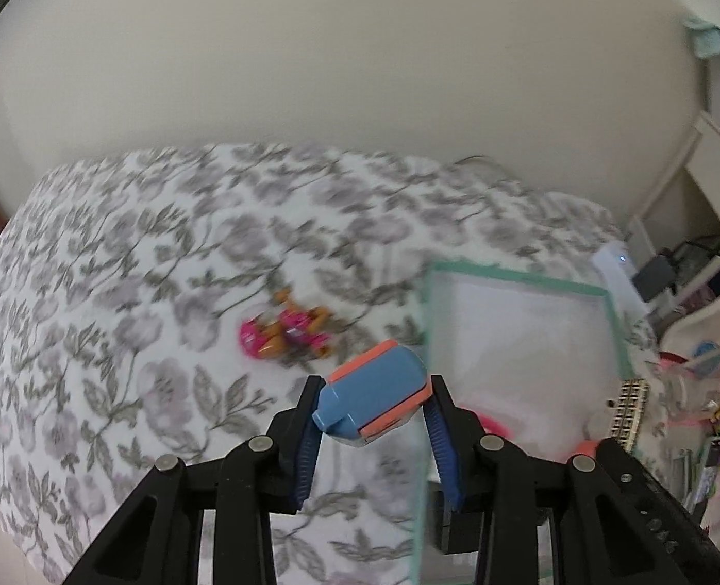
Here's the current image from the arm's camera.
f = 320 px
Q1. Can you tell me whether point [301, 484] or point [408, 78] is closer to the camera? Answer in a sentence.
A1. The nearer one is point [301, 484].

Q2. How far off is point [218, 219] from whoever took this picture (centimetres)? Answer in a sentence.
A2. The camera is 35.7 cm from point [218, 219].

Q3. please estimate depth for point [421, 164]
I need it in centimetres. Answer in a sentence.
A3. The depth is 43.0 cm.

